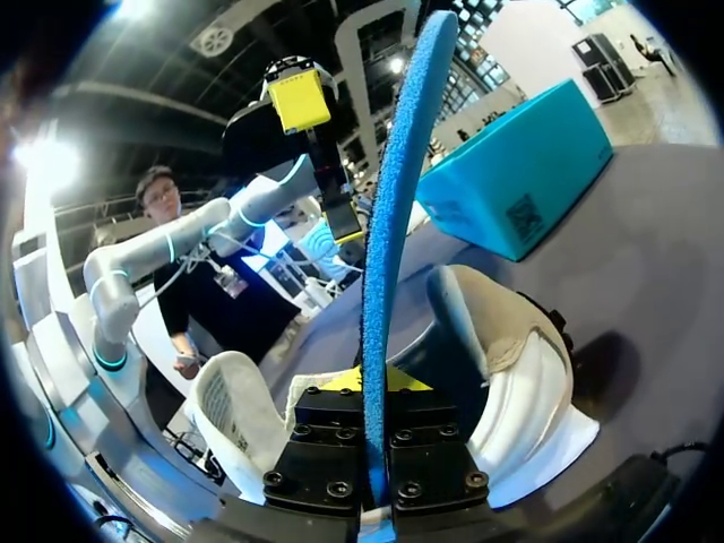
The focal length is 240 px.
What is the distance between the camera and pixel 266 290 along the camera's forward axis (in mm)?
896

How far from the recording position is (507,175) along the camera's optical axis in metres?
0.22

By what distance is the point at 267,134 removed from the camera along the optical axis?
168 mm

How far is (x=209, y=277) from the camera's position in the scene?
74.8 centimetres

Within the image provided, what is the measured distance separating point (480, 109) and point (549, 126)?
7562mm

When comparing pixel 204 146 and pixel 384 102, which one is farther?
pixel 384 102

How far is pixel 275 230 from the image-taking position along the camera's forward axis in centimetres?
182.2

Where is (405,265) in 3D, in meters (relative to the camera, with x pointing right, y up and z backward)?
(0.070, 0.032, -0.587)

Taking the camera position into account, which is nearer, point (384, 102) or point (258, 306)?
point (258, 306)

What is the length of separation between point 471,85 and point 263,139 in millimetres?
7914

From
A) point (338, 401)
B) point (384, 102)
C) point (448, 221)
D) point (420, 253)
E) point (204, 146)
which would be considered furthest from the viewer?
point (384, 102)

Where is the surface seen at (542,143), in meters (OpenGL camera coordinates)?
(0.202, 0.165, -0.204)

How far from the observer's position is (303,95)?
0.274ft

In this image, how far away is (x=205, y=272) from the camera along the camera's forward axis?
736 mm

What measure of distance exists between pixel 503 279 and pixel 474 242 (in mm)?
133

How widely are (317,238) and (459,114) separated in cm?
605.8

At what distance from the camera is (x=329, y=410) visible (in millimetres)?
72

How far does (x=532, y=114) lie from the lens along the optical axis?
0.633 feet

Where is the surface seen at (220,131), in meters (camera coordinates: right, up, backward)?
(-3.710, 3.453, -3.904)

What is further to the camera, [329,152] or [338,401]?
[329,152]

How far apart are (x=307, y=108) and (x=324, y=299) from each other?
454.2 cm

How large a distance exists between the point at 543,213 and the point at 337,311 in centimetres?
61.5

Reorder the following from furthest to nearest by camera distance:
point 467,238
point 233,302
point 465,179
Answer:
point 233,302 > point 467,238 > point 465,179
